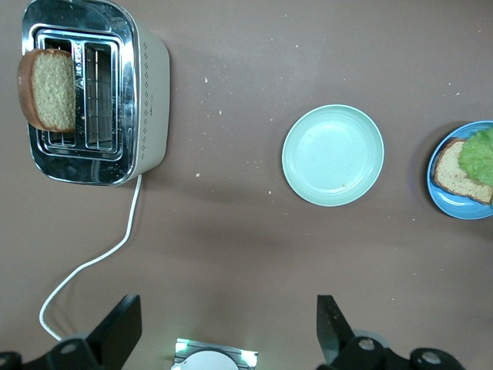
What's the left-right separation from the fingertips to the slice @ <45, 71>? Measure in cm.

24.5 cm to the left or so.

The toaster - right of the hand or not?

No.

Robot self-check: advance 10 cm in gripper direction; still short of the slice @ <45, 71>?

Yes.

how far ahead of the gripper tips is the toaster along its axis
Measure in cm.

About 26.0 cm along the axis.

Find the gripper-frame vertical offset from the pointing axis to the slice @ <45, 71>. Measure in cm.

You'd move 19.0 cm up.

